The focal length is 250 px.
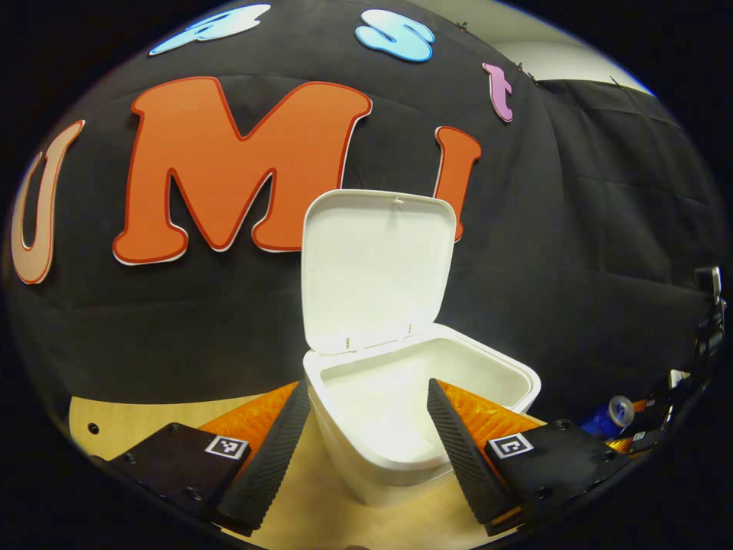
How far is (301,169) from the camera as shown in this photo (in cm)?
30.6

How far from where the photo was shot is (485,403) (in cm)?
10.2

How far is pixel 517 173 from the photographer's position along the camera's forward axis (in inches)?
22.79

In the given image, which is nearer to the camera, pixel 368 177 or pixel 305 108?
pixel 305 108

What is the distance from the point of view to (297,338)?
1.387ft

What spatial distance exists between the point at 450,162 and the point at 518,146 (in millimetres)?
366

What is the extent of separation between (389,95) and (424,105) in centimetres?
8.8

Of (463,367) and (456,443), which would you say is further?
(463,367)

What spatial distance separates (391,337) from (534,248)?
595 millimetres

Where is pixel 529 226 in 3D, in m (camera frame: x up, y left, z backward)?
(0.167, -0.485, -0.601)

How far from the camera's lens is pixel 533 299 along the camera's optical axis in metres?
0.639

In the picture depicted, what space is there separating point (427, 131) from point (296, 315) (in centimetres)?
45.8

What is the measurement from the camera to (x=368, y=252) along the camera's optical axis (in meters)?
0.255

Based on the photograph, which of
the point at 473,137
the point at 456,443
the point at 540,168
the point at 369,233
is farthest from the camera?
the point at 540,168

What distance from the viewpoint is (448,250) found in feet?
1.017

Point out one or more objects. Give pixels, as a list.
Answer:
- open bin (414, 397)

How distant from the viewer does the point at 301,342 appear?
0.432 metres

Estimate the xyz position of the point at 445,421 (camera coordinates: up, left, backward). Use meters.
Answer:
(-0.085, -0.040, -0.100)
